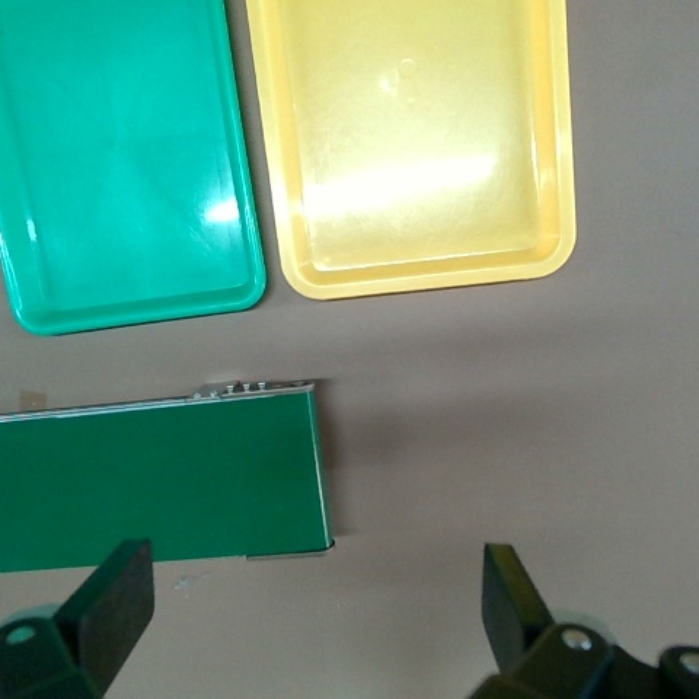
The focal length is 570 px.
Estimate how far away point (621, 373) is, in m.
0.54
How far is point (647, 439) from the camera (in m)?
0.55
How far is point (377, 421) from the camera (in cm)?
56.5
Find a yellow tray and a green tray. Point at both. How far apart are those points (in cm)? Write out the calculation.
Yellow tray: at (417, 115), depth ≈ 51.0 cm
Green tray: at (102, 112), depth ≈ 52.7 cm
Offset across the image ≈ 29.5 cm
Depth offset = 52.7 - 51.0 = 1.7 cm
Straight-line distance = sqrt(offset across the image^2 + depth offset^2) = sqrt(29.5^2 + 1.7^2) = 29.5 cm
